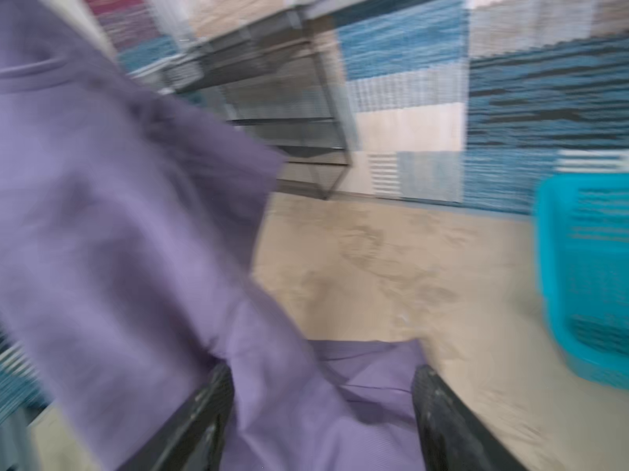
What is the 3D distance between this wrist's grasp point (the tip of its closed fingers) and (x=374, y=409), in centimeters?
29.9

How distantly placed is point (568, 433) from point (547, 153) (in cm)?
37.2

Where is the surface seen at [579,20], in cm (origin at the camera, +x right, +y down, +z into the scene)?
(33.3, -25.1, 31.9)

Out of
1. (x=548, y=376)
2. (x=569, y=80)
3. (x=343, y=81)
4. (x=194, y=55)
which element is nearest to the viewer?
(x=548, y=376)

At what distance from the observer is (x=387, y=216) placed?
0.593 metres

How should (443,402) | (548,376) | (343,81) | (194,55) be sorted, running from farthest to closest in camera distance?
(194,55), (343,81), (548,376), (443,402)

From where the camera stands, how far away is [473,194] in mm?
534

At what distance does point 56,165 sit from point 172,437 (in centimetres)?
16.5

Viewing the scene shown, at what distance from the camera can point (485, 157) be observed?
1.569 feet

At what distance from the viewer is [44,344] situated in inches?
6.78

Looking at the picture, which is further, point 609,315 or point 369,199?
point 369,199

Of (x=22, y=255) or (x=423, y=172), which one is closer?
(x=22, y=255)

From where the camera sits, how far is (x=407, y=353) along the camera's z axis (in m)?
0.373

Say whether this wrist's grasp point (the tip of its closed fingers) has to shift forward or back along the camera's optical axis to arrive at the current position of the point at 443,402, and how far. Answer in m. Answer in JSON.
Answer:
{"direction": "back", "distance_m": 0.021}

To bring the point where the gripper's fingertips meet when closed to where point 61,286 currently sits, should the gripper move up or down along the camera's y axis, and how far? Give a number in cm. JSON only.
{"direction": "up", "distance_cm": 2.1}

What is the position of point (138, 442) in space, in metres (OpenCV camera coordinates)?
(-0.130, 0.144, 0.201)

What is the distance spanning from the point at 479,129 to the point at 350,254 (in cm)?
31.6

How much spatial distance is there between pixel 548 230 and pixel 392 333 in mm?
240

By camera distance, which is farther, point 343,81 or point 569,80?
point 343,81

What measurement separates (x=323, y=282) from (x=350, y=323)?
0.106 m

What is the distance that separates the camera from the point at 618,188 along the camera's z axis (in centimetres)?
35.0

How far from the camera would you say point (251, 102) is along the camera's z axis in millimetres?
697

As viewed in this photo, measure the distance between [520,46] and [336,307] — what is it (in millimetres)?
461

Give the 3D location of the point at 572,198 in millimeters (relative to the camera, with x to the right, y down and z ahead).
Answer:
(377, -50, 375)

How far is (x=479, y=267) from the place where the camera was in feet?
1.419

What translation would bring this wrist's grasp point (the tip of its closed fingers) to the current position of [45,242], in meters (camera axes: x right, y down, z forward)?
(-0.163, -0.046, 0.066)

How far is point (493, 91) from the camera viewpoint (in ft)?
1.354
